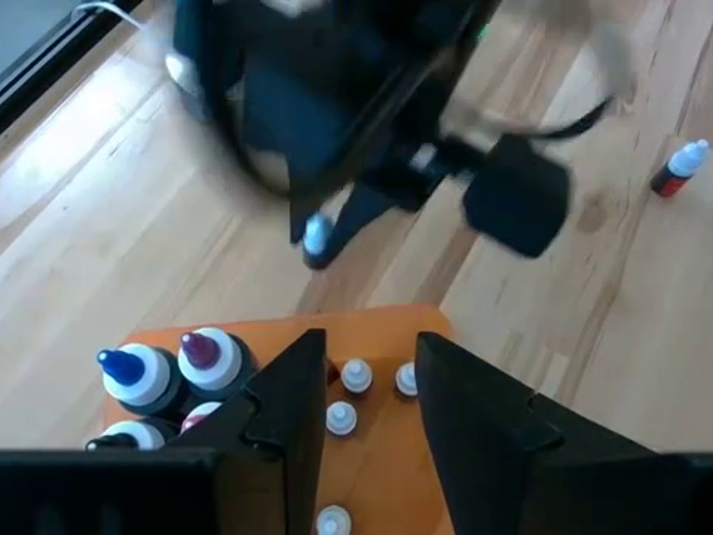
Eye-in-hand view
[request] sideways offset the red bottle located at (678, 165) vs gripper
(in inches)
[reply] I'd say 9.2 inches right.
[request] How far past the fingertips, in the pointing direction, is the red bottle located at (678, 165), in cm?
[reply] The red bottle located at (678, 165) is 24.8 centimetres ahead.
